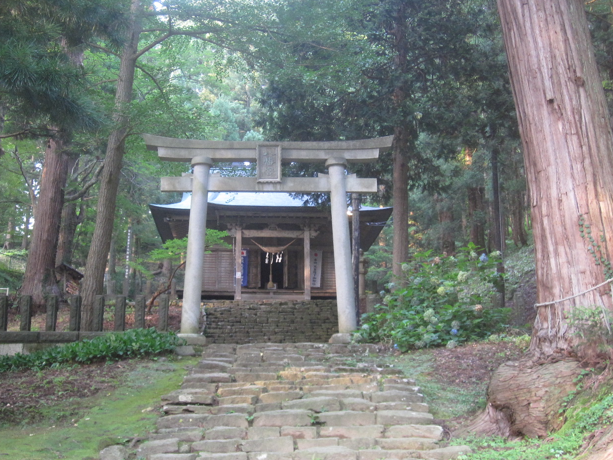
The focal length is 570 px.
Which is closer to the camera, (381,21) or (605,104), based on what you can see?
(605,104)

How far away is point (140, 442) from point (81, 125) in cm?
316

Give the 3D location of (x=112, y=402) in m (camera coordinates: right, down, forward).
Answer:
(-2.14, 1.91, 6.28)

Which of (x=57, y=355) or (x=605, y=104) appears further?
(x=57, y=355)

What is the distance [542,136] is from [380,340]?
16.3 ft

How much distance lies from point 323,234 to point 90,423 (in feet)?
52.8

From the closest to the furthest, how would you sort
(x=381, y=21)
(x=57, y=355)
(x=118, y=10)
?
(x=118, y=10), (x=57, y=355), (x=381, y=21)

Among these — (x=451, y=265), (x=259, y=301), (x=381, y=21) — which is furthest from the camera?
(x=259, y=301)

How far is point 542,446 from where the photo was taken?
13.4 ft

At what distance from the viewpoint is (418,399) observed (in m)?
6.09

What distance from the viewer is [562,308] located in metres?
4.99

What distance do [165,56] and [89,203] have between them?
8.57m

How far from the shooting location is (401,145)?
14194 mm

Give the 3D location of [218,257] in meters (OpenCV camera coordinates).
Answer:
(-3.29, 1.04, 21.35)

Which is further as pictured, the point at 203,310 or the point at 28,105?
the point at 203,310

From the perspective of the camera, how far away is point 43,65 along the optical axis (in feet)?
16.9

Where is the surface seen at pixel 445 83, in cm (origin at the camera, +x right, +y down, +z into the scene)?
(354, -374, 1465)

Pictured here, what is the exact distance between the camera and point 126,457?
4919 millimetres

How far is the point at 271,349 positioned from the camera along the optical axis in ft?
27.1

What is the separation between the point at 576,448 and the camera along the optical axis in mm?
3777

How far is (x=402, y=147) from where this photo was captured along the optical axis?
14.2 meters

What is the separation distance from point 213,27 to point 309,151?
11.7 ft

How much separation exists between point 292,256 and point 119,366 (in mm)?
15876
